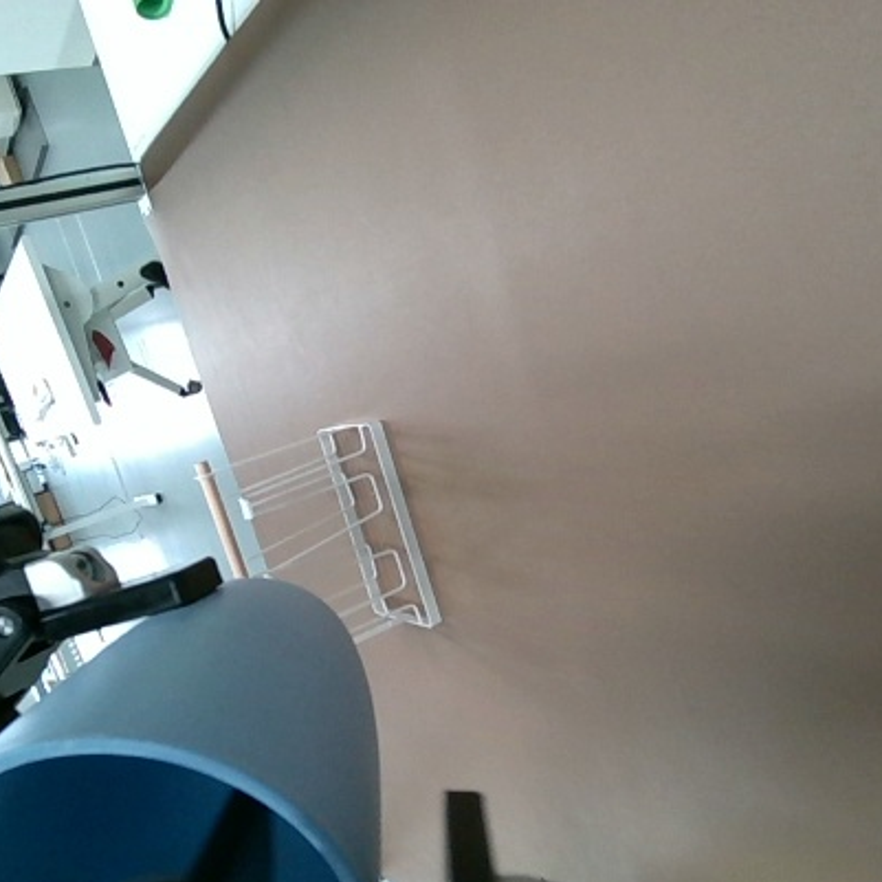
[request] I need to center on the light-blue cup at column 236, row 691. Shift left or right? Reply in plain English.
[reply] The light-blue cup? left.
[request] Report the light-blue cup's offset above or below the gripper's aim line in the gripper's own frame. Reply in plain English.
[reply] Roughly 1.2 inches up.
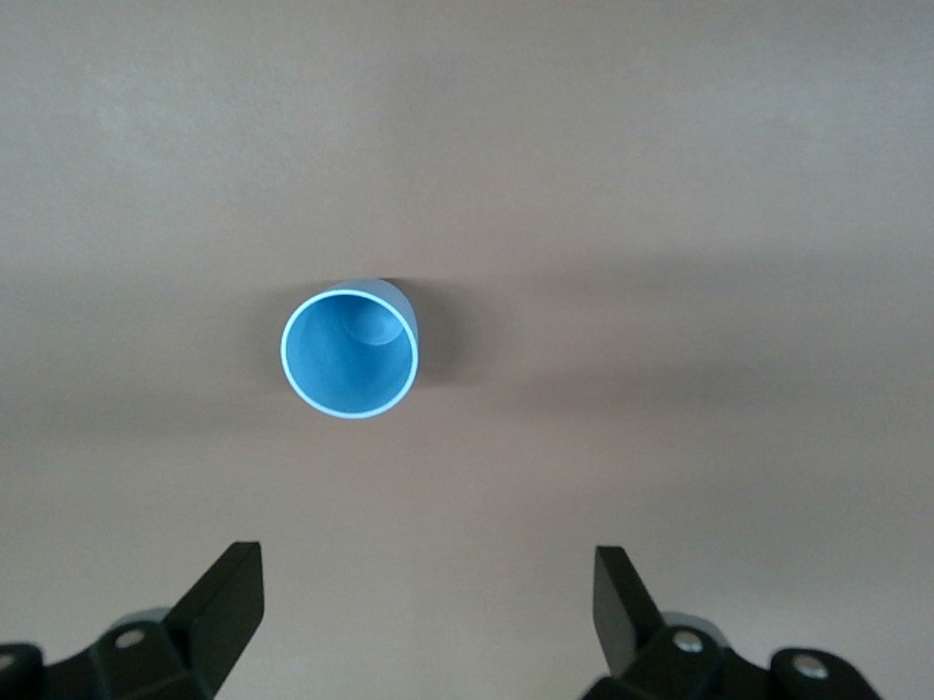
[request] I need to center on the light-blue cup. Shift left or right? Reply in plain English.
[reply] The light-blue cup? left.
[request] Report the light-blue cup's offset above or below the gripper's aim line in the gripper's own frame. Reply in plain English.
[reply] Roughly 1.6 inches up.
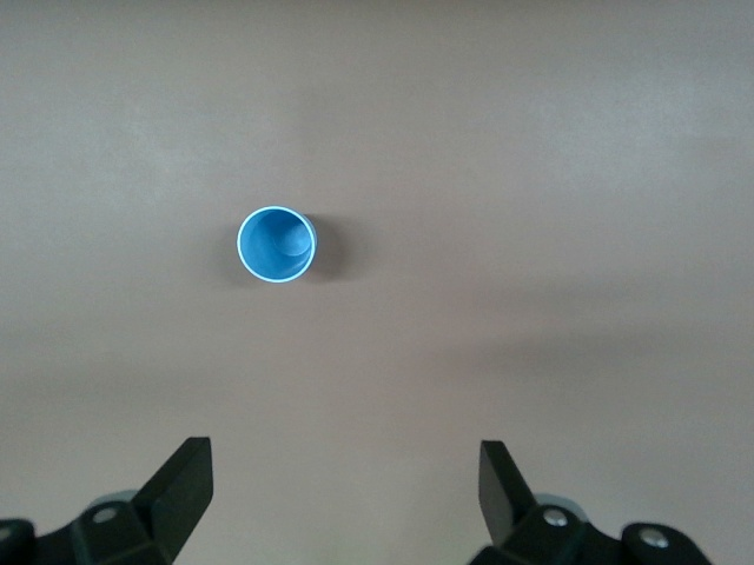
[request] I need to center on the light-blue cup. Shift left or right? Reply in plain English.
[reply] The light-blue cup? left.
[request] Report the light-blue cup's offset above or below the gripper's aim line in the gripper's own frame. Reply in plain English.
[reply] Roughly 2.9 inches up.
